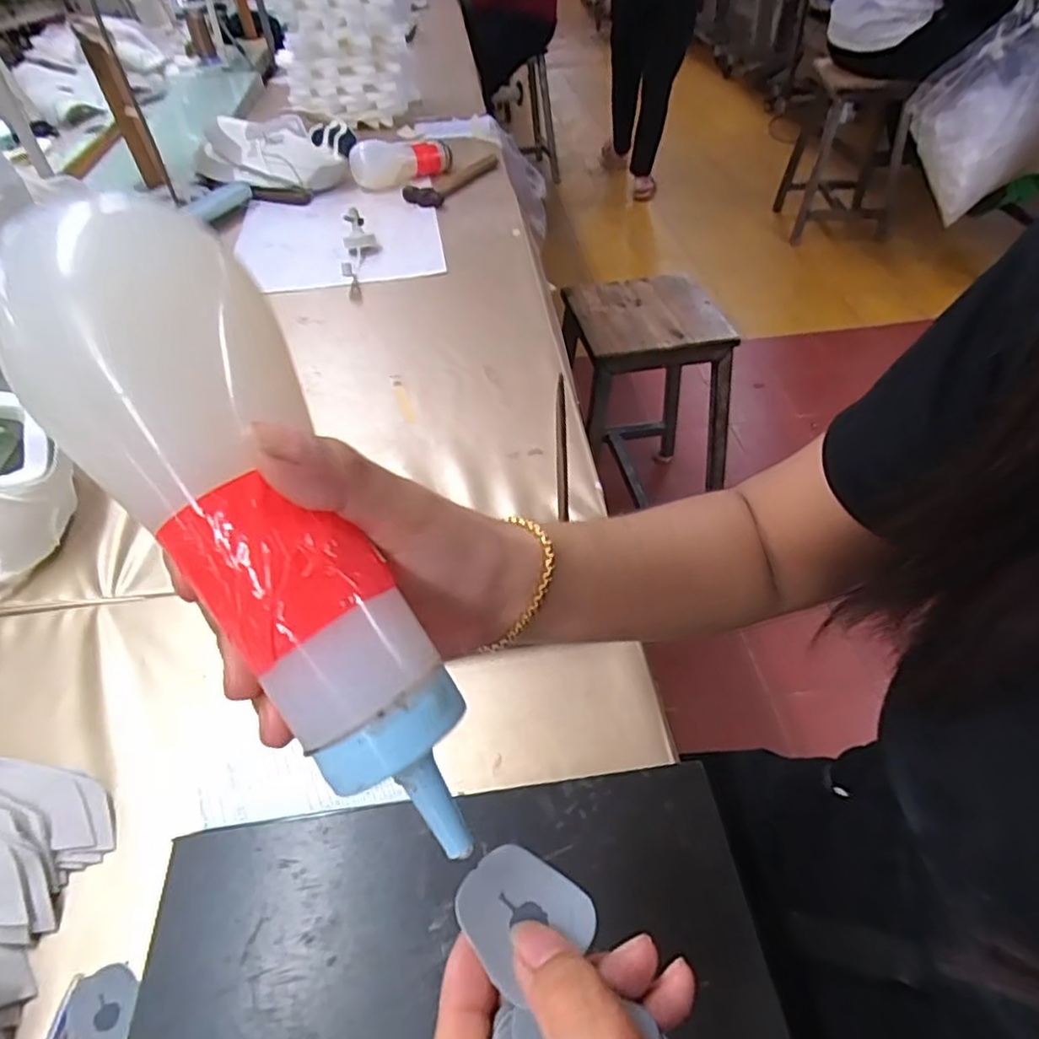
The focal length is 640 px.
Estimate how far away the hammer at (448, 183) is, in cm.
110.4
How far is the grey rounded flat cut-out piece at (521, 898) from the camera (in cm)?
19.4
